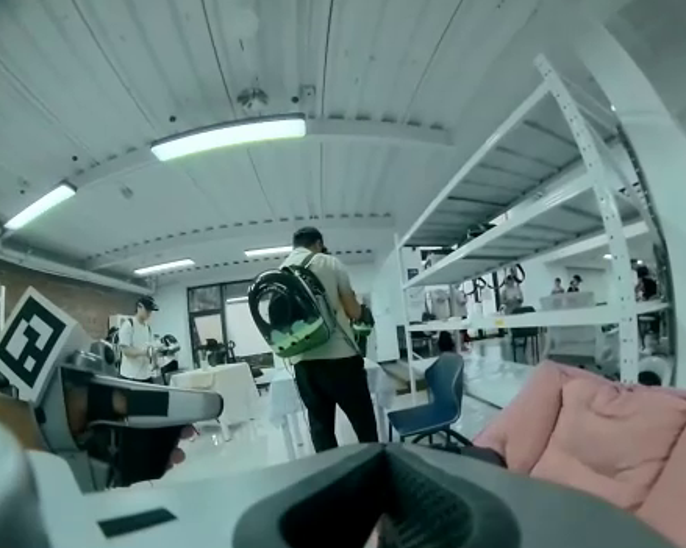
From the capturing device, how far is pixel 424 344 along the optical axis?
485.5 cm

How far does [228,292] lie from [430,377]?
15.824 feet

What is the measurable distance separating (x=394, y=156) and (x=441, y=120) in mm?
646

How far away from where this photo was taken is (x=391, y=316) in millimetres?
4935

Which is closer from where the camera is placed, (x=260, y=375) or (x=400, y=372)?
(x=400, y=372)

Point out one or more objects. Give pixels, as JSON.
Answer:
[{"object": "chair", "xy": [621, 447]}]

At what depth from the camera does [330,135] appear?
1.947 m

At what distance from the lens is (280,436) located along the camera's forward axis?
2136mm

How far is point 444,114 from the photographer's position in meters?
1.895

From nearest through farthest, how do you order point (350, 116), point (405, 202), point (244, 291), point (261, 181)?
1. point (350, 116)
2. point (261, 181)
3. point (405, 202)
4. point (244, 291)

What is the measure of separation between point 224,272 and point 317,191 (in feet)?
10.154

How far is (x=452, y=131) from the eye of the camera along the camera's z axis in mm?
2053

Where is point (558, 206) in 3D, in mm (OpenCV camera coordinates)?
(736, -281, 629)

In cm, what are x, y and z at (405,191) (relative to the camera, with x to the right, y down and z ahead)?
(82.4, -116.5, 317.7)

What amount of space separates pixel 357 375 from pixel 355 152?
221.1 centimetres

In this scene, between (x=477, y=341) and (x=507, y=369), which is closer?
(x=507, y=369)

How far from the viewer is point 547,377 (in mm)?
502

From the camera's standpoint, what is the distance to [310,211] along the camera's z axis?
3577 millimetres
